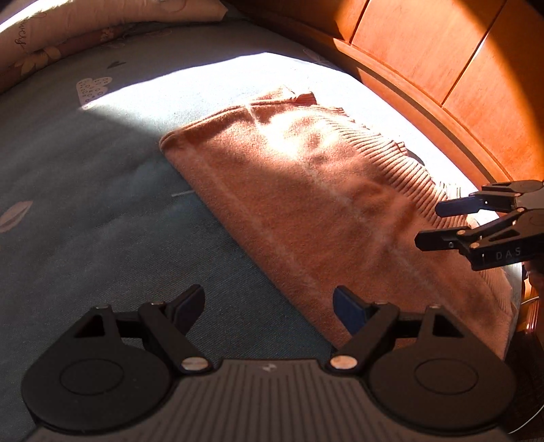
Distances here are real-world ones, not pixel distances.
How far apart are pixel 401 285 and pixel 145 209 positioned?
0.812 ft

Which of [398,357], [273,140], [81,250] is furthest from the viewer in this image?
[273,140]

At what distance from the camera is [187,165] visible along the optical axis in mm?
237

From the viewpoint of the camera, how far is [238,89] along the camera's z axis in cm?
35.5

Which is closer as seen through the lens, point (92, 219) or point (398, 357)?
point (398, 357)

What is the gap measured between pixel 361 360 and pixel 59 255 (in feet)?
0.81

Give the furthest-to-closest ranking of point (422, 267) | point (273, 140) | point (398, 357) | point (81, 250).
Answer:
point (273, 140), point (422, 267), point (81, 250), point (398, 357)

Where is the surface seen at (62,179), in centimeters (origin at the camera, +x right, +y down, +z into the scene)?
(-23.5, -5.8, 21.5)

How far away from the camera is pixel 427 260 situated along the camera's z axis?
0.23 metres

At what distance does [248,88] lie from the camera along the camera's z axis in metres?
0.36

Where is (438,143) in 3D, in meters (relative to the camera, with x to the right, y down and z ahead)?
(0.344, -0.176, 0.416)

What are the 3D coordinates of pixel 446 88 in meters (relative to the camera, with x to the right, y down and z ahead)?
(0.341, -0.273, 0.345)

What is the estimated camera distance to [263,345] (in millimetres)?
180

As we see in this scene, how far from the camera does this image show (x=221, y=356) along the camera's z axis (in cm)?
17.0

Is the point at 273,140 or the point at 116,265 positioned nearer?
the point at 116,265

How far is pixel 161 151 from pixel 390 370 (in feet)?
0.89

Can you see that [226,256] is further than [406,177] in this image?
No

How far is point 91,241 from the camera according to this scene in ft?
0.63

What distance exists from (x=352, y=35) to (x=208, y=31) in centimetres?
37.1

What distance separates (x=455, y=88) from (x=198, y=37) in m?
0.59

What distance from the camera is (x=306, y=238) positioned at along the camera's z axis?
218 mm

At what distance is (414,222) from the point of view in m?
0.25

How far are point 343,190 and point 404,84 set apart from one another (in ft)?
1.16
